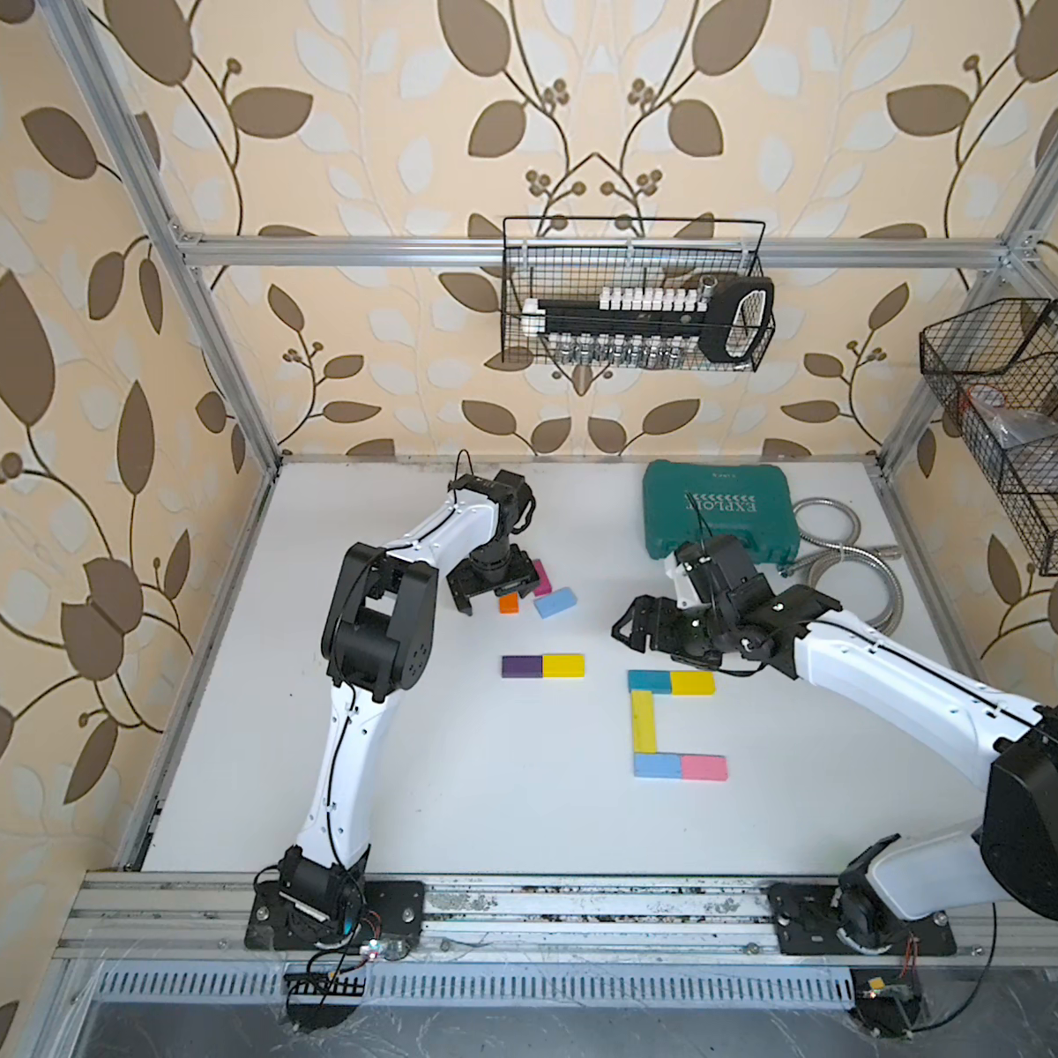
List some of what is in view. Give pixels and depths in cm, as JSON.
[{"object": "pink block", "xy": [696, 767], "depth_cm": 85.2}, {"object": "long yellow block", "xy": [644, 702], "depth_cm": 91.9}, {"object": "large yellow block", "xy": [566, 665], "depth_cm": 94.9}, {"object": "teal block", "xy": [637, 681], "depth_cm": 93.1}, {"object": "aluminium frame rail front", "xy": [117, 916], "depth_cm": 76.6}, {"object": "black white tool in basket", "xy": [731, 318], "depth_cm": 85.3}]
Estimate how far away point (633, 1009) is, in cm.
69.2
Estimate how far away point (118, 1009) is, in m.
0.698
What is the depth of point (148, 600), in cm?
91.0
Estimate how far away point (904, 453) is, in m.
1.216
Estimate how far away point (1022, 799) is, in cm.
42.0
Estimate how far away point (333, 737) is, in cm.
63.7
